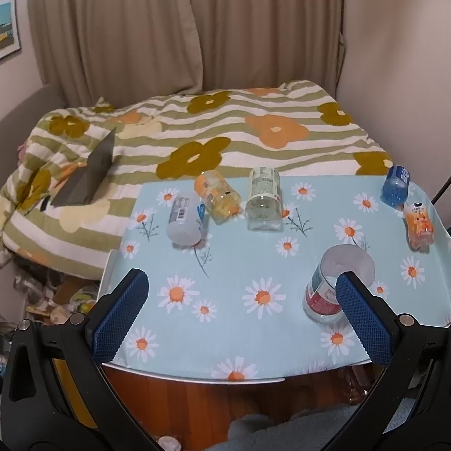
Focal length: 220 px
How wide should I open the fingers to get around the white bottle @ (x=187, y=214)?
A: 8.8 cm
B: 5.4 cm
B: 5.4 cm
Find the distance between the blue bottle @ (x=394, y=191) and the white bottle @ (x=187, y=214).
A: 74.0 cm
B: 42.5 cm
B: 42.5 cm
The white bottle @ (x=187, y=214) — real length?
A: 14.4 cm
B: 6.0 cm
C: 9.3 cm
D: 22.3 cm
C: 9.3 cm
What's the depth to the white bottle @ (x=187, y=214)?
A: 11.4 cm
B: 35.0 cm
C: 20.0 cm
B: 35.0 cm
